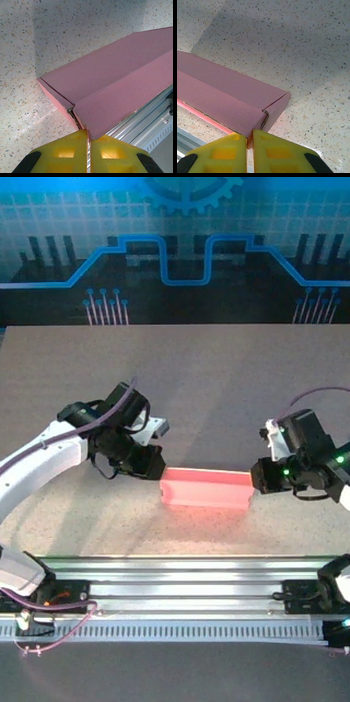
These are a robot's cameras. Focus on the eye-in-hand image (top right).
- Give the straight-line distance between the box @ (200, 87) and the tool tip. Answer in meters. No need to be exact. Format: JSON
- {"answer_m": 0.05}
